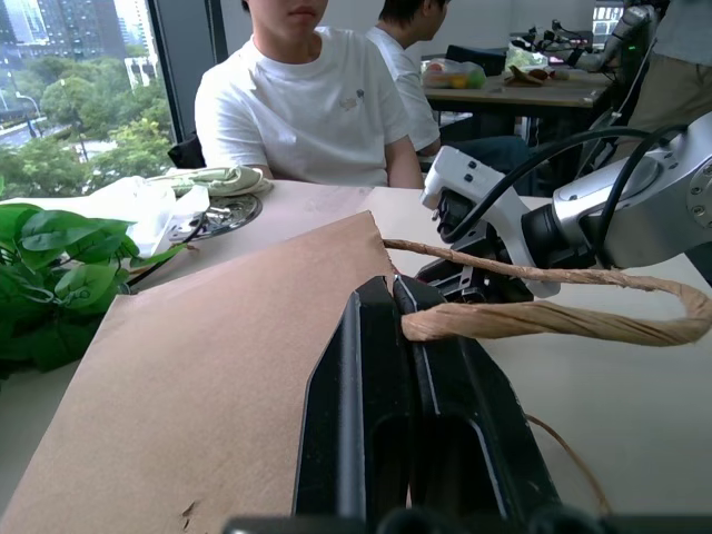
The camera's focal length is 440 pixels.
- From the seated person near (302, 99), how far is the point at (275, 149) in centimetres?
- Around 11.7 cm.
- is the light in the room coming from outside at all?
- yes, daylight is coming in through the big window at the upper left.
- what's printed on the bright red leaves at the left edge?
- the leaves at the left are green, not red, and nothing is printed on them.
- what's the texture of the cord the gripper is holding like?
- twisted and wrinkled, like paper
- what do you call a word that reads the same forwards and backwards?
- a palindrome
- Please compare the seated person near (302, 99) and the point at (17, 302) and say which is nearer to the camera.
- The point at (17, 302).
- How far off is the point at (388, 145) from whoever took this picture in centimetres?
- Around 92.9 cm.
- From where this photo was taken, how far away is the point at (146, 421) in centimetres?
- Around 12.8 cm.
